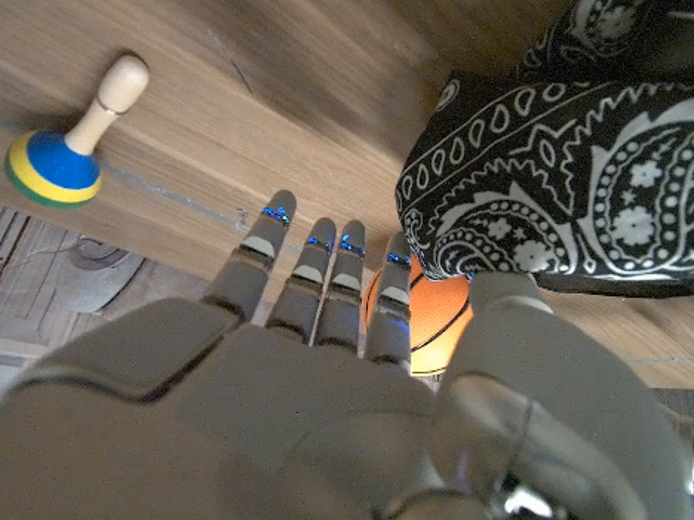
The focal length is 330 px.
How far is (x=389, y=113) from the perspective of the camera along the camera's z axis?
0.659 ft

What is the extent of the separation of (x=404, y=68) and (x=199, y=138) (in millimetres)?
169

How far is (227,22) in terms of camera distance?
0.179 m

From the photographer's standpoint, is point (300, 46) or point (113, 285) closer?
point (300, 46)

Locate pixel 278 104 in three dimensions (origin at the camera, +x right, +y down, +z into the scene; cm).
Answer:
(-4.2, -9.1, 21.7)

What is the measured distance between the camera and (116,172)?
0.343m

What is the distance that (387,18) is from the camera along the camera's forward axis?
15.5 cm

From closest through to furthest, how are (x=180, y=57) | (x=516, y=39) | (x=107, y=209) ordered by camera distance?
(x=516, y=39) < (x=180, y=57) < (x=107, y=209)

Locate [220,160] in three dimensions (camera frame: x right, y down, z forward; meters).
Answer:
(-0.103, -0.075, 0.285)

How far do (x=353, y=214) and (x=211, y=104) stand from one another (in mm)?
135

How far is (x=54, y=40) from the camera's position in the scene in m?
0.219

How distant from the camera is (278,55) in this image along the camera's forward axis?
0.612 feet

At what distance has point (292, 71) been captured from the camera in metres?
0.193

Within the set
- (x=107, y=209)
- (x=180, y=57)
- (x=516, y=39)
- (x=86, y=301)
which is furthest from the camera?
(x=86, y=301)

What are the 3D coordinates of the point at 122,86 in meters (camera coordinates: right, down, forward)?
(-0.133, -0.096, 0.215)

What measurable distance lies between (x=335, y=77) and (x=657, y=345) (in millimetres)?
537

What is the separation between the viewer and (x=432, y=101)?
0.186 m

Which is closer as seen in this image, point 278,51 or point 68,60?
point 278,51

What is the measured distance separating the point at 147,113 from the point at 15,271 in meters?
0.424

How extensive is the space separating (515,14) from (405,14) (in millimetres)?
48

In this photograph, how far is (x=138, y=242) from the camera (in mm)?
509

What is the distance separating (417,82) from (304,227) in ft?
0.659
